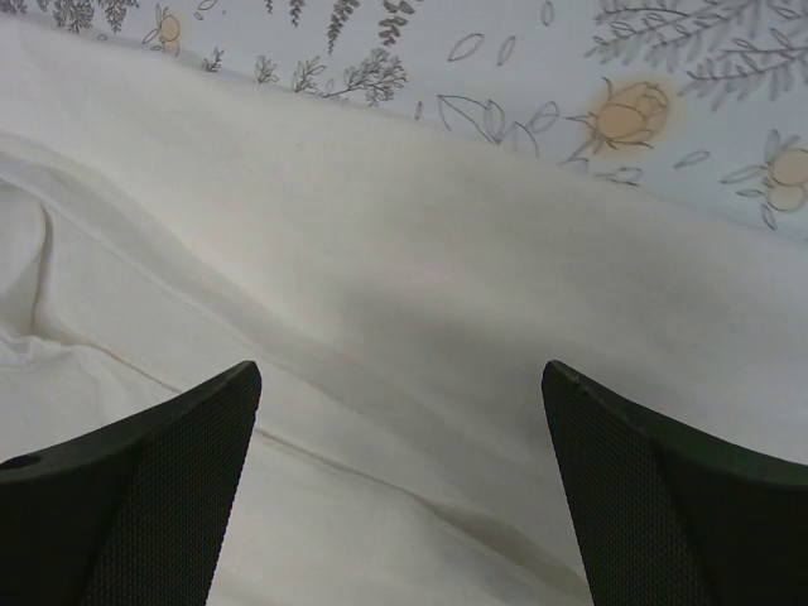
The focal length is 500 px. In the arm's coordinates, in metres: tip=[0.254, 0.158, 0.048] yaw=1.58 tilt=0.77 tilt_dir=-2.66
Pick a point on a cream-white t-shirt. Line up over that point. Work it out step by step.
Cream-white t-shirt: pixel (379, 278)
Spot straight below the gripper: (442, 341)
Gap right in the picture ≈ -0.026 m
Gap up in the picture ≈ 0.022 m
Picture right, in the arm's axes = (cos(yaw), sin(yaw)) = (cos(1.58), sin(1.58)) = (-0.009, 1.000)
Picture up, in the arm's axes = (-sin(yaw), cos(yaw)) = (-1.000, -0.009)
Move = gap right * picture right + gap up * picture up = -0.026 * (-0.009, 1.000) + 0.022 * (-1.000, -0.009) = (-0.022, -0.026) m
Goal = tip + move = (0.254, 0.158) + (-0.022, -0.026) = (0.232, 0.132) m
Length of the move = sqrt((-0.022)^2 + (-0.026)^2) = 0.034 m
Lined up to begin with (within 0.02 m)? 0.034 >= 0.02, so no
